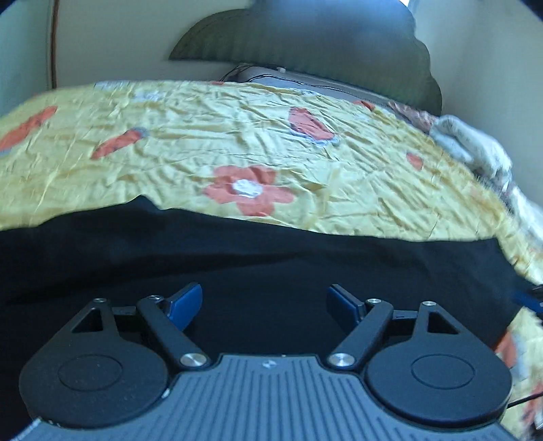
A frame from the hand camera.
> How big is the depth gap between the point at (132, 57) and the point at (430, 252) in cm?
Estimated 74.6 cm.
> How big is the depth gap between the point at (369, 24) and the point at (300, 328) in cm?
Estimated 94.4 cm.
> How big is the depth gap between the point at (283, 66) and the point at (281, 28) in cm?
Estimated 16.9 cm.
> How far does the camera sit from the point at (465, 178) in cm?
Maybe 52.4 cm.
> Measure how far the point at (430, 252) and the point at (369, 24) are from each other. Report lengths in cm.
Roughly 162.2 cm in a straight line.
